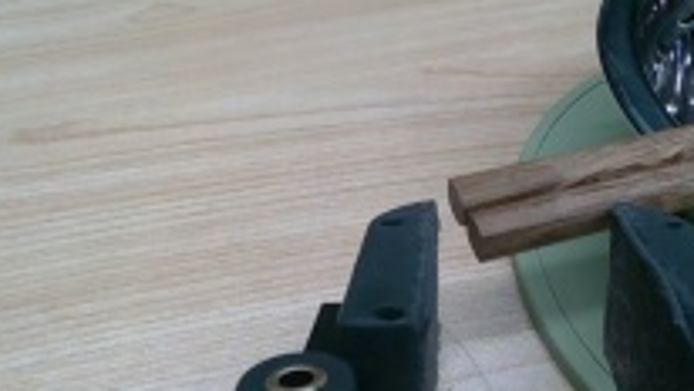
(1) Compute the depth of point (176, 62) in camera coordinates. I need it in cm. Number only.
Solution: 23.4
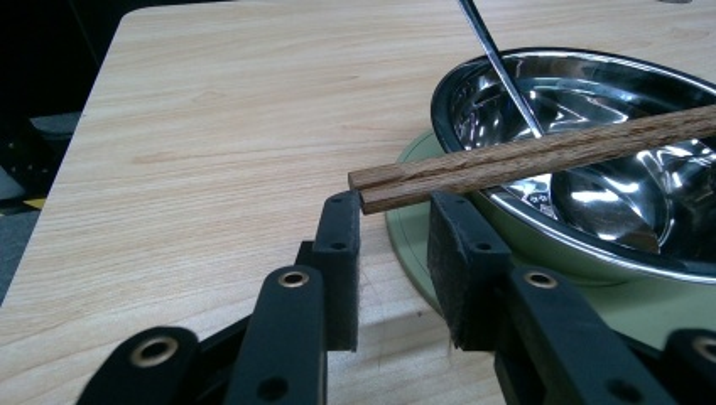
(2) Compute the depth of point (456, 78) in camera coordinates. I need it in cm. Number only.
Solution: 16.0
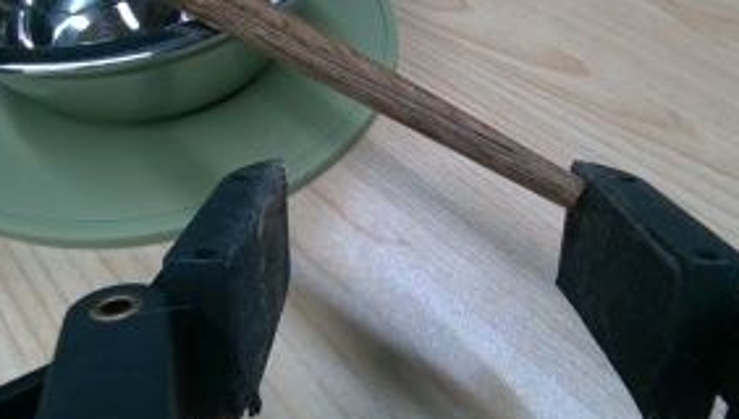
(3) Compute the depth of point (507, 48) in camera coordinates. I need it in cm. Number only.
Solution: 19.0
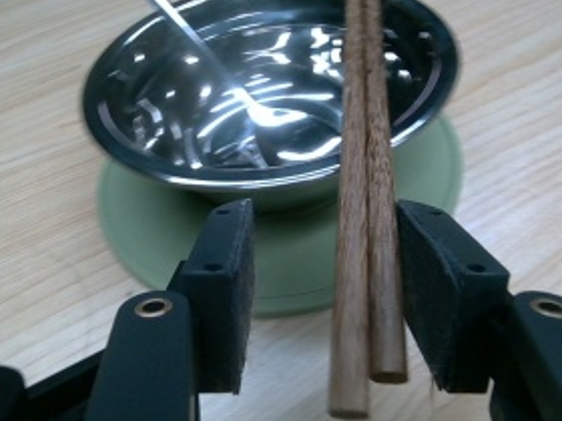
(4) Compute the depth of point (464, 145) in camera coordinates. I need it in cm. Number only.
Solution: 19.1
